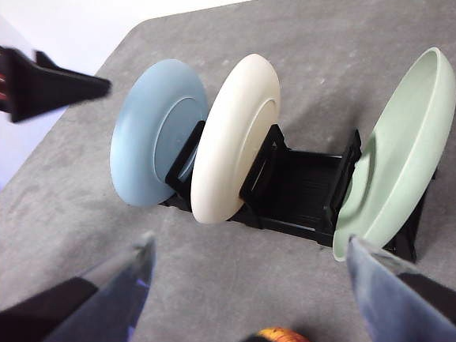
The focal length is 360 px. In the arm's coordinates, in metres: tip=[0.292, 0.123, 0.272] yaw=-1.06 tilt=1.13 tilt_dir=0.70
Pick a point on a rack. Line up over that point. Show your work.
Rack: pixel (306, 185)
Where the gripper would land: below the picture
Error right in the picture ≈ -0.019 m
Error up in the picture ≈ 0.225 m
Picture right, in the arm's axes = (cos(yaw), sin(yaw)) = (cos(-1.06), sin(-1.06)) = (0.489, -0.872)
Picture up, in the arm's axes = (-sin(yaw), cos(yaw)) = (0.872, 0.489)
Move = error right × picture right + error up × picture up = -0.019 × (0.489, -0.872) + 0.225 × (0.872, 0.489) = (0.187, 0.127) m
New position = tip + move = (0.292, 0.123) + (0.187, 0.127) = (0.479, 0.250) m
Length of the move = √(0.187² + 0.127²) = 0.226 m
Lined up to begin with (within 0.02 m)? 0.226 ≥ 0.02, so no
